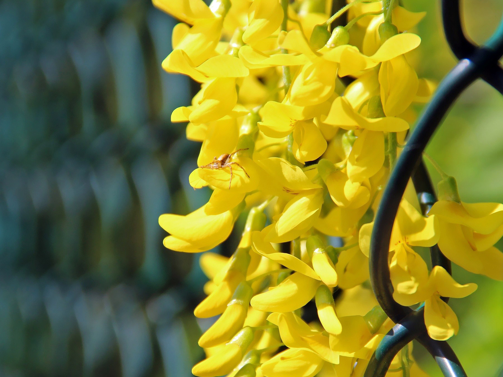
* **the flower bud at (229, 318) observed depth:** 18 cm
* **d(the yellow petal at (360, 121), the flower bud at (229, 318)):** 6 cm
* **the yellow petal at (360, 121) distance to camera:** 15 cm
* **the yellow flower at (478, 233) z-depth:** 16 cm
